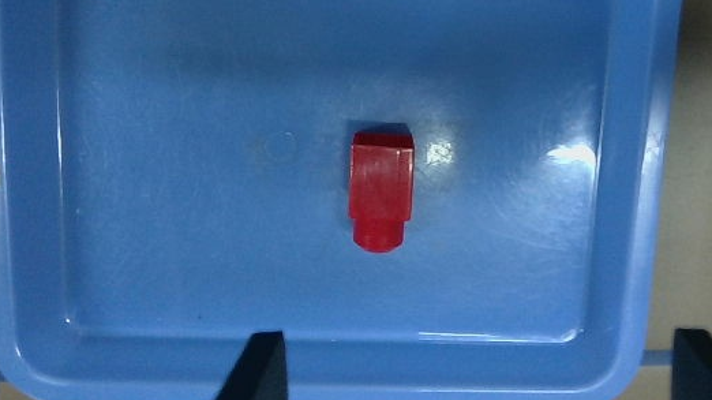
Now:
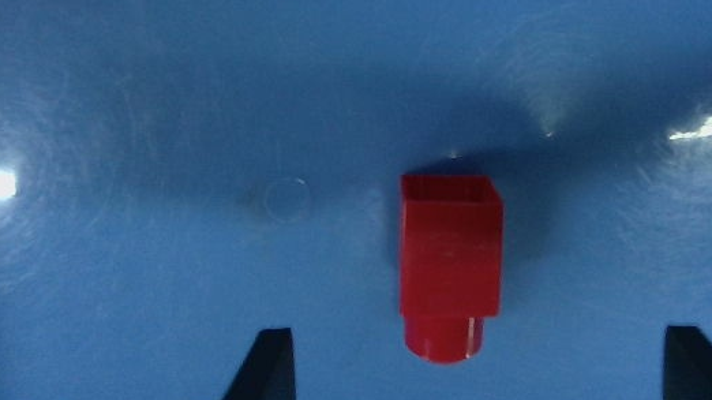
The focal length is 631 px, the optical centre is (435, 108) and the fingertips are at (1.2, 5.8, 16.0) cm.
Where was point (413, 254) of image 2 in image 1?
[358, 178]
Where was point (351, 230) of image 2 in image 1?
[321, 167]
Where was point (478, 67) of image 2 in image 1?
[409, 64]
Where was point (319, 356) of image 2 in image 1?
[299, 251]
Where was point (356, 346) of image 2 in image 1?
[322, 244]
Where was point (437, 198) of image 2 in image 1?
[375, 144]
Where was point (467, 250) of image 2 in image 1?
[392, 176]
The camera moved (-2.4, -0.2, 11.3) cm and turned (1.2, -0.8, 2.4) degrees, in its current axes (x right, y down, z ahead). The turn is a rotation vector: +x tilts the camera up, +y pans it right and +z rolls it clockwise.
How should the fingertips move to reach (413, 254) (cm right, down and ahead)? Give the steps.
Same point in image 1: (358, 178)
Lens distortion: small
Without the rotation = (358, 178) rotated by (-1.2, 0.8, -2.4) degrees = (370, 194)
Shift in y = 194 - 254 = -60 px
Pixels from centre = 194 - 108 = 86 px
Depth = (focal length * move down - pixels from centre * move ahead) / shift = (631 * (-0.2) - 86 * 11.3) / (-60) = (-126.2 - 971.8) / (-60) = -1098 / (-60) = 18.3 cm
Right of the camera = (x - centre x) * depth / focal length = (413 - 435) * 18.3 / 631 = -0.6 cm
Down from the camera = (y - centre y) * depth / focal length = (254 - 108) * 18.3 / 631 = 4.2 cm
Offset = (right, down, depth) - fingertips = (-0.6, 4.2, 18.3) - (1.2, 5.8, 16.0) = (-1.8, -1.6, 2.3) cm
Between the fingers? no
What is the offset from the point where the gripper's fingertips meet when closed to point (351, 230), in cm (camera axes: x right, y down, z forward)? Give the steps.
Same point in image 1: (321, 167)
Lens distortion: small
Without the rotation = (321, 167) rotated by (-1.2, 0.8, -2.4) degrees = (333, 185)
Shift in y = 185 - 230 = -45 px
Pixels from centre = 185 - 108 = 77 px
Depth = (focal length * move down - pixels from centre * move ahead) / shift = (631 * (-0.2) - 77 * 11.3) / (-45) = (-126.2 - 870.1) / (-45) = -996.3 / (-45) = 22.1 cm
Right of the camera = (x - centre x) * depth / focal length = (351 - 435) * 22.1 / 631 = -2.9 cm
Down from the camera = (y - centre y) * depth / focal length = (230 - 108) * 22.1 / 631 = 4.3 cm
Offset = (right, down, depth) - fingertips = (-2.9, 4.3, 22.1) - (1.2, 5.8, 16.0) = (-4.1, -1.5, 6.1) cm
Between the fingers? no
